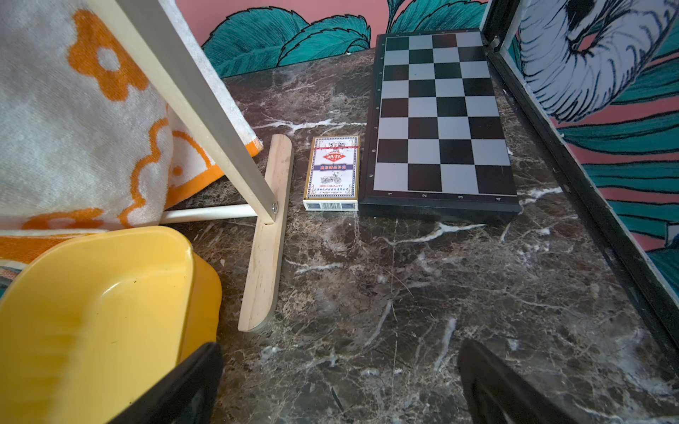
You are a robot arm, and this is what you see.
the chessboard camera depth: 10.6 inches
width (the chessboard): 5.5 inches
